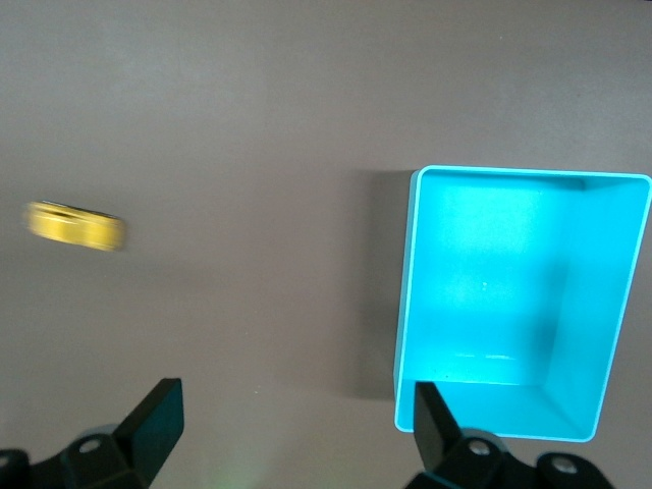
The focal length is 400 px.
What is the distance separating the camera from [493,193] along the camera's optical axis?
502mm

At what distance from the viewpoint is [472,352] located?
0.552m

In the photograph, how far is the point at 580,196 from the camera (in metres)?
0.496

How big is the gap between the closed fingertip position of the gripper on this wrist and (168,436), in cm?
5.3

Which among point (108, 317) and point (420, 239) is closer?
point (420, 239)

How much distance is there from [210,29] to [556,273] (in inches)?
21.19

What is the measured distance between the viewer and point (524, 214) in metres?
0.506

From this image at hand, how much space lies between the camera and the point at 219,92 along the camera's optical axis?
48.8 centimetres

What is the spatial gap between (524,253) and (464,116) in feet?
0.638

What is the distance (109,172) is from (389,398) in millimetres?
500

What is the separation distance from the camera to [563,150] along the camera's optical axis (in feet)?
1.596

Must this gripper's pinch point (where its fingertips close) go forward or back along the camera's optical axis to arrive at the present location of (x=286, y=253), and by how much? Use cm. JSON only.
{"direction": "forward", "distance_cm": 36.8}

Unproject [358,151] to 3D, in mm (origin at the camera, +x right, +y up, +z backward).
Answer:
(37, 119, -497)

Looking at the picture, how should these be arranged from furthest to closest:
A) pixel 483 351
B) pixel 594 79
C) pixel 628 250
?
pixel 483 351 → pixel 594 79 → pixel 628 250

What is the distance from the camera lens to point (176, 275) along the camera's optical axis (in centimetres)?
54.6

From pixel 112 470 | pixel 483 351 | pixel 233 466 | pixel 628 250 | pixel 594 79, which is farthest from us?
pixel 233 466

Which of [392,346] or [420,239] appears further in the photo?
[392,346]

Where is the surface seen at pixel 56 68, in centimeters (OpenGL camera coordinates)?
(-34.1, 22.2, -48.9)

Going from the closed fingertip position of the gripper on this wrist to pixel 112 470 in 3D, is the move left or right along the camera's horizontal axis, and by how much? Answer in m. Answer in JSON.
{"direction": "left", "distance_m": 0.042}

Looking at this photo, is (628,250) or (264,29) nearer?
(628,250)

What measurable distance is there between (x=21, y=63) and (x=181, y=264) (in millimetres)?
316

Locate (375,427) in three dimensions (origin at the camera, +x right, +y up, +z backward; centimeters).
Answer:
(7.0, -27.2, -58.9)

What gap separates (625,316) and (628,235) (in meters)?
0.177

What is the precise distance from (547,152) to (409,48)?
0.703ft

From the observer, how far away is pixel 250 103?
489mm

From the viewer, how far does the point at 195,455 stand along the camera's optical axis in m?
0.615

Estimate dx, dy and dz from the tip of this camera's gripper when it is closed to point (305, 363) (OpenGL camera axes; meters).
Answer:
(-0.023, -0.109, -0.405)
